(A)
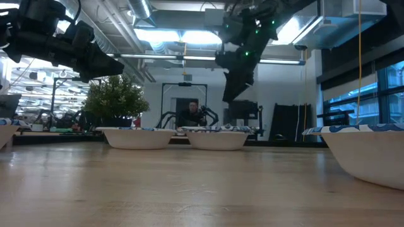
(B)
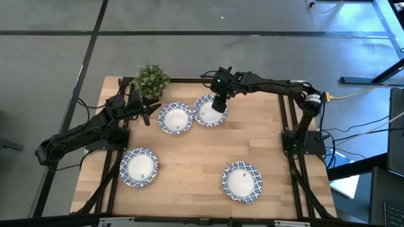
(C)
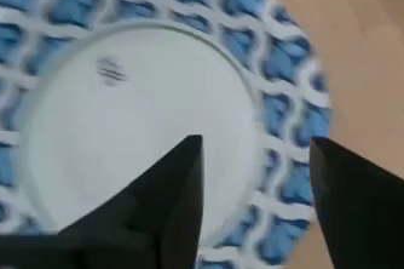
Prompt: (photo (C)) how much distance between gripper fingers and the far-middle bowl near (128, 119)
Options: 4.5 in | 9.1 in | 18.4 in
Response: 4.5 in

